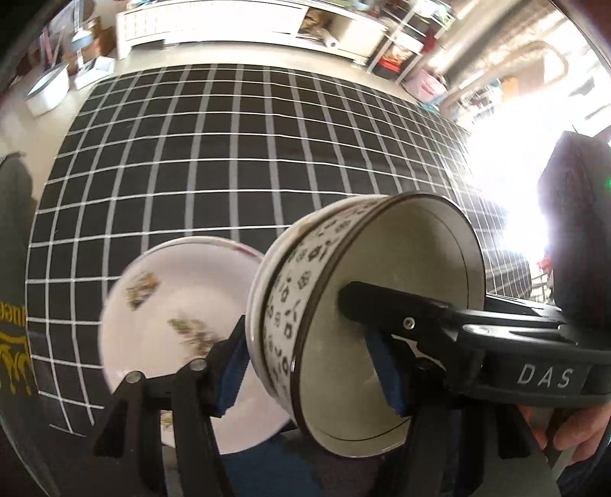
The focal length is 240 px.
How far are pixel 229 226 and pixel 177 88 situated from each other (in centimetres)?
25.0

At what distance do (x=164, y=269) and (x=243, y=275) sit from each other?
6.1 centimetres

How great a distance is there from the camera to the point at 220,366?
71mm

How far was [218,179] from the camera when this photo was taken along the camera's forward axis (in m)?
0.223

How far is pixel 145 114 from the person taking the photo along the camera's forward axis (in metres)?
0.210

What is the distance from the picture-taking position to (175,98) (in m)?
0.232

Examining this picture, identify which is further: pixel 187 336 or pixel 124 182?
pixel 124 182

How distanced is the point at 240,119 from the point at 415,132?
34.9 centimetres

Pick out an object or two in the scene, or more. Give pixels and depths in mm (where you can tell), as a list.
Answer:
- checked cloth (228, 172): 230 mm
- flowered plate (164, 317): 151 mm
- bowl (298, 306)

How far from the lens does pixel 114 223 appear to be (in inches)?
6.70

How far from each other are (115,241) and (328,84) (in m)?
0.415

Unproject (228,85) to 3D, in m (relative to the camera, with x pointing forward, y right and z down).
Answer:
(0.268, -0.122, -0.256)

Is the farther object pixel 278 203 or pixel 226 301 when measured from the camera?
pixel 278 203

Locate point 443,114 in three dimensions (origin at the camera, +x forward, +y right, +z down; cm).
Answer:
(155.6, 120.2, -127.1)

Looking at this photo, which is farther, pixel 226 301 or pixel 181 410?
pixel 226 301

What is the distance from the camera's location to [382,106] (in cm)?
38.5

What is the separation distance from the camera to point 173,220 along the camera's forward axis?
0.640 feet

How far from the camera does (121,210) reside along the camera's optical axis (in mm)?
176
